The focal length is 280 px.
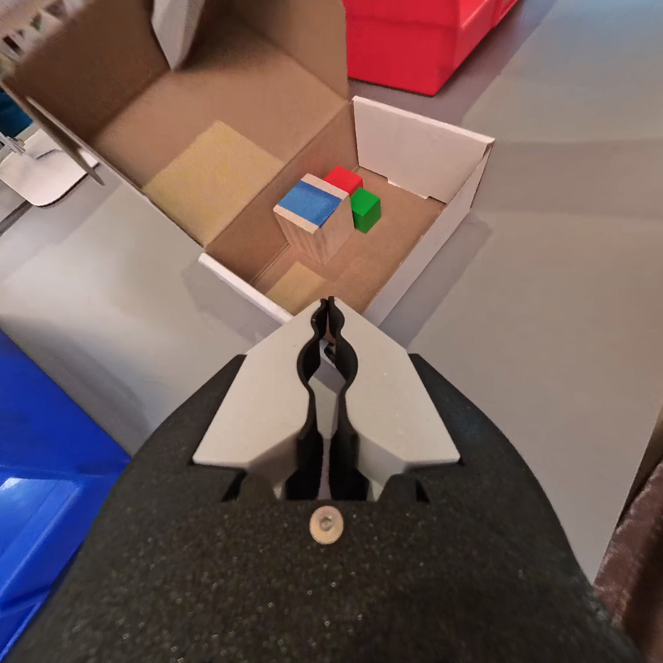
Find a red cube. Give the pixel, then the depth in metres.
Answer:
(344, 179), 0.206 metres

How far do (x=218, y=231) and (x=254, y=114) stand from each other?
0.284 ft

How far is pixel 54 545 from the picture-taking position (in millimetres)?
138

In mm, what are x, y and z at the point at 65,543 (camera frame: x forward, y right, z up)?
(143, -137, -109)

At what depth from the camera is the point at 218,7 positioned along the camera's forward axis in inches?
7.09

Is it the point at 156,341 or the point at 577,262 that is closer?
the point at 577,262

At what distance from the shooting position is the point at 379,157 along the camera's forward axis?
21.6cm

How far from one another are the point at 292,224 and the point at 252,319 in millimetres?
76

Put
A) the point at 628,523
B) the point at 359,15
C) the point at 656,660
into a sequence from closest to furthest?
the point at 656,660, the point at 628,523, the point at 359,15

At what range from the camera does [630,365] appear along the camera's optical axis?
0.497 feet

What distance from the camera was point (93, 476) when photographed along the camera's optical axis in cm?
14.1

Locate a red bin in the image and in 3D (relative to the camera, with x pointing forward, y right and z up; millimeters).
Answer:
(412, 39), at (229, 67, 240)

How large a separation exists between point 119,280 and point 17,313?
0.364 feet

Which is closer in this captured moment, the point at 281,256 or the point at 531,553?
the point at 531,553

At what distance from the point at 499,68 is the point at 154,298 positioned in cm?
37.5

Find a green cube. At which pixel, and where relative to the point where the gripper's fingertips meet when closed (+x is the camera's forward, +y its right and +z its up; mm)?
(365, 211), offset (48, 25, 72)

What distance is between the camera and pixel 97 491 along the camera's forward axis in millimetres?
147

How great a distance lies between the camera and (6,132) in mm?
1410

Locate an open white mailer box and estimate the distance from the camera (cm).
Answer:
(423,143), 18.5 cm

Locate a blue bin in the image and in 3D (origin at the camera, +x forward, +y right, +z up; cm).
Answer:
(42, 466), at (12.5, -13.0, -6.1)

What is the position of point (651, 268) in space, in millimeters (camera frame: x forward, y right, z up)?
(168, 193, 38)

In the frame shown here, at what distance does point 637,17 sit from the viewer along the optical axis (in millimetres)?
245
